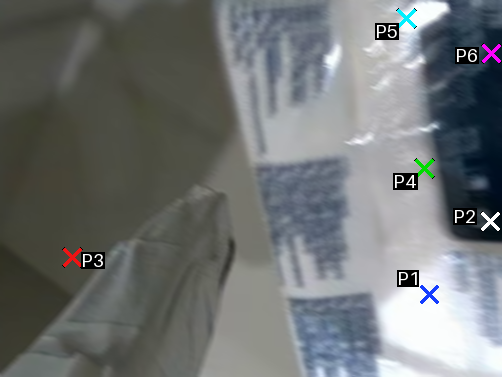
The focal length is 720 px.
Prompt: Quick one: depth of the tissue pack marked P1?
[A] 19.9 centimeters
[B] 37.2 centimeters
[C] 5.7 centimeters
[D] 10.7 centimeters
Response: A

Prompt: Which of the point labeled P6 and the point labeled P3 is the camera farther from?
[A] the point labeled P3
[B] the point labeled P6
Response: A

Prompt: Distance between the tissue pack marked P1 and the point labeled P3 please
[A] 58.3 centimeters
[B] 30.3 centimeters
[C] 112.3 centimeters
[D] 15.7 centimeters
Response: D

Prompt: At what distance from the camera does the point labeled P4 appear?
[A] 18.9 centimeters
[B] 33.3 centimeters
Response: A

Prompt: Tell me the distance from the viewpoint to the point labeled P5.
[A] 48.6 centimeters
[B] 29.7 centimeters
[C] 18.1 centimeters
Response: C

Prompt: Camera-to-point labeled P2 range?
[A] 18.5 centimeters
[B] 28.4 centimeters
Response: A

